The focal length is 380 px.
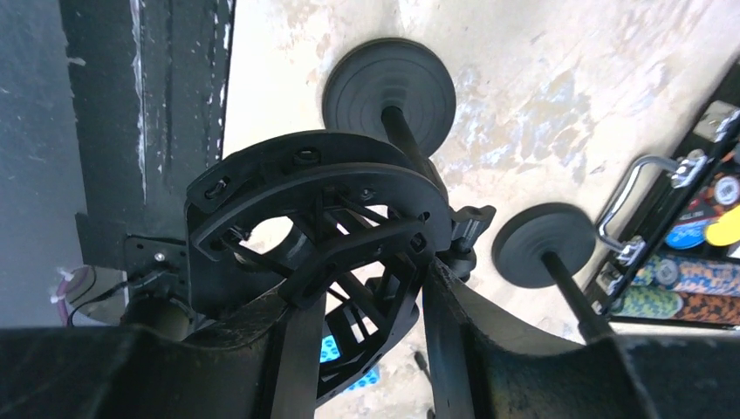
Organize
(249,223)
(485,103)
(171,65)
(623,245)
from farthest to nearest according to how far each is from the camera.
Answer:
1. (623,245)
2. (485,103)
3. (171,65)
4. (249,223)

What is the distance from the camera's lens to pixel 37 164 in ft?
1.055

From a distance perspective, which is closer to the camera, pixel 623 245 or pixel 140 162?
pixel 140 162

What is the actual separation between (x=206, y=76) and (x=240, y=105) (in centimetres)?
3.2

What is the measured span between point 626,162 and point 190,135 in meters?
0.403

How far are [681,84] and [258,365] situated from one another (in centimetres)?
40.6

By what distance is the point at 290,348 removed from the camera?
8.6 centimetres

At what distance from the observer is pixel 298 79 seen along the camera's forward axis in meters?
0.304

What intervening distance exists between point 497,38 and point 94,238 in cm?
41.2

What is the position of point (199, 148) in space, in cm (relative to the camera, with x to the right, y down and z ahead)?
(-15.5, -5.7, 32.8)

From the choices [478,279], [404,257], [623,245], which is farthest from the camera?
[478,279]

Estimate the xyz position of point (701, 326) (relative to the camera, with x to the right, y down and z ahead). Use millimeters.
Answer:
(398, 137, 459)

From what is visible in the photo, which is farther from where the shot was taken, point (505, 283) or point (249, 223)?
point (505, 283)

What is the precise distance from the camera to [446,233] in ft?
0.436

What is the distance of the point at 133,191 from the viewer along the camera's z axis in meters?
0.343

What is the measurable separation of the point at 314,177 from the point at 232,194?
3.1 centimetres

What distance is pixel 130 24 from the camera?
26.8cm

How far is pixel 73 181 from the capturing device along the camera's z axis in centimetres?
33.3

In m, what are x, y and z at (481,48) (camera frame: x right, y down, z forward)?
(0.082, -0.131, 0.298)

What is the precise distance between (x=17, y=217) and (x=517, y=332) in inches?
17.99

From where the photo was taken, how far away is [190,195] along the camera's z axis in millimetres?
114

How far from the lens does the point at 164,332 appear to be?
1.265 ft

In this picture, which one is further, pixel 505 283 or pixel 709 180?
pixel 505 283
